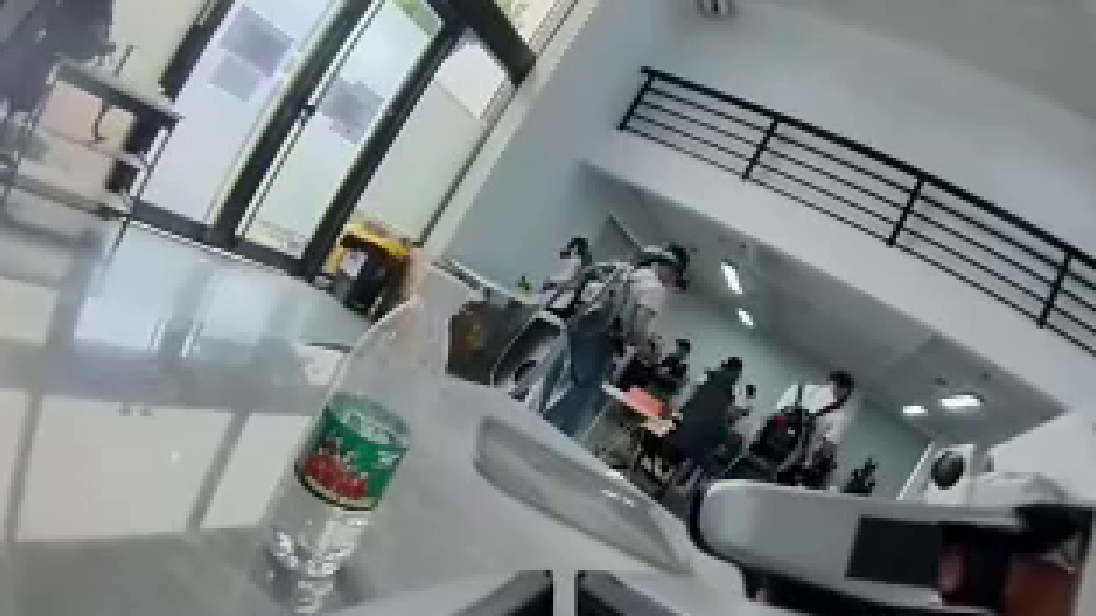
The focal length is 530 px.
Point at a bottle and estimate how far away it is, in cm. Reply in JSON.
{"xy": [376, 414], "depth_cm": 31.0}
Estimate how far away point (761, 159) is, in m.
4.883
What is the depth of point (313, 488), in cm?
31.1
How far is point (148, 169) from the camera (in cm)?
246.3
